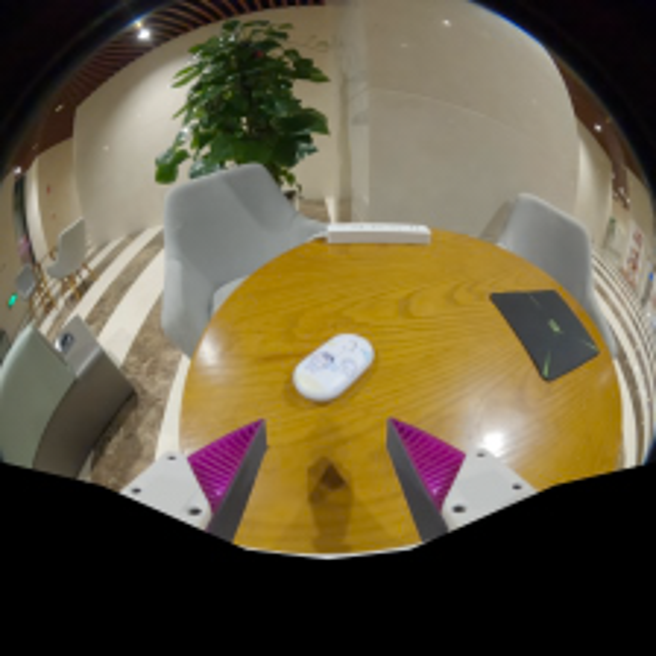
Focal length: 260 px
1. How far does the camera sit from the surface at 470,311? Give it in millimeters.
approx. 366 mm
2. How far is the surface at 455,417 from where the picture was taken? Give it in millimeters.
approx. 245 mm
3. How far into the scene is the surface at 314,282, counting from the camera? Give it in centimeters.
approx. 42.9 cm
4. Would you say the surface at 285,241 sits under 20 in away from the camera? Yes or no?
no
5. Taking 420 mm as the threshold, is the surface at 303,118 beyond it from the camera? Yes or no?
yes
